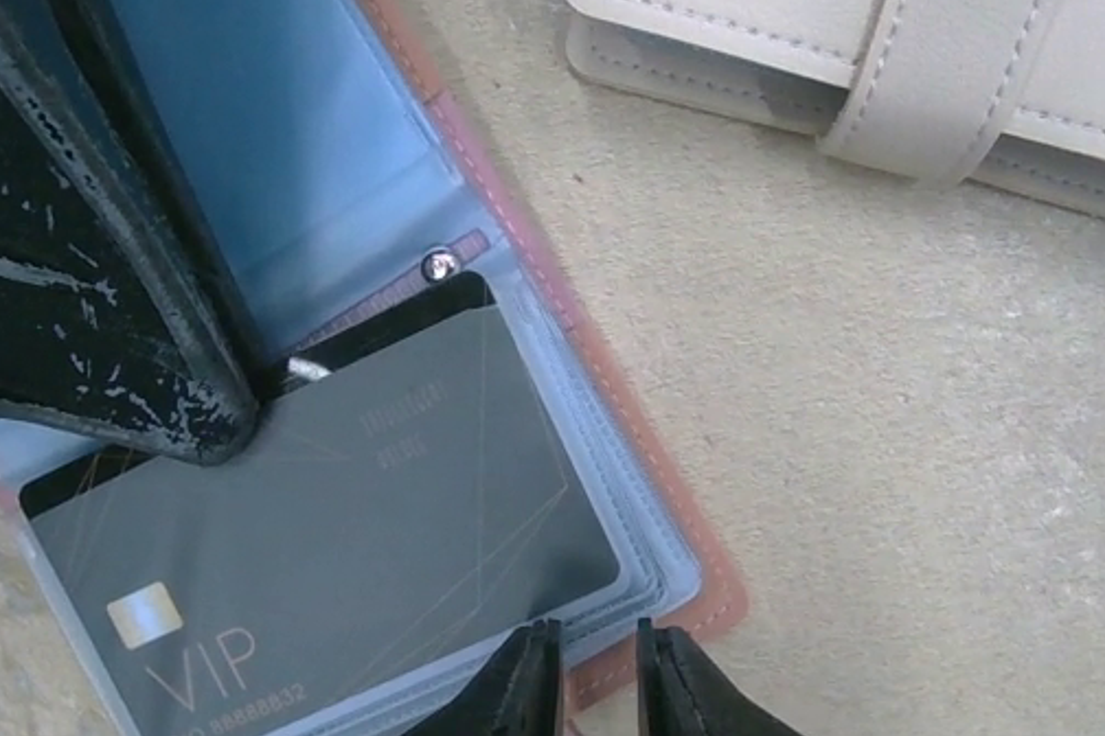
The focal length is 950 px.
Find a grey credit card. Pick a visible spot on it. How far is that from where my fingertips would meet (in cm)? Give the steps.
Where the fingertips would meet: at (598, 665), depth: about 14.6 cm
Grey credit card: at (283, 575), depth: about 15.4 cm
Ahead = object depth - fingertip depth = 15.4 - 14.6 = 0.8 cm
Right of the fingertips: about -5.1 cm
Down from the fingertips: about -1.3 cm
Straight-line distance = sqrt(ahead^2 + right^2 + down^2) = sqrt(0.8^2 + (-5.1)^2 + (-1.3)^2) = 5.3 cm
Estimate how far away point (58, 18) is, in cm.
10.7
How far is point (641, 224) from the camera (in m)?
0.158
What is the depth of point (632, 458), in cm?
16.3
